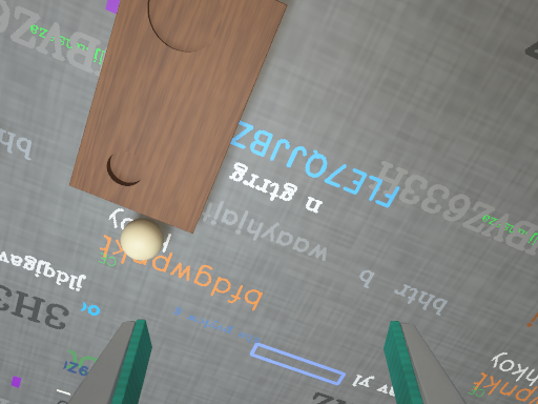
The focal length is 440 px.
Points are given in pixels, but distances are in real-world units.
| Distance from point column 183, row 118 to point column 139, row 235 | 8.7 cm |
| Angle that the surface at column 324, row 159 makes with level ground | 0° |
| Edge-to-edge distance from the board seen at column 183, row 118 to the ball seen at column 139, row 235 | 0.4 cm |
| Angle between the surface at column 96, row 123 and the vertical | 90° |
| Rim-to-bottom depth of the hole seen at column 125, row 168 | 0.7 cm |
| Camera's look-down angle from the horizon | 67° |
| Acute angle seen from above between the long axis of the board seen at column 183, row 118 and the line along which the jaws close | 67° |
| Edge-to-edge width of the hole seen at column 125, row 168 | 2.5 cm |
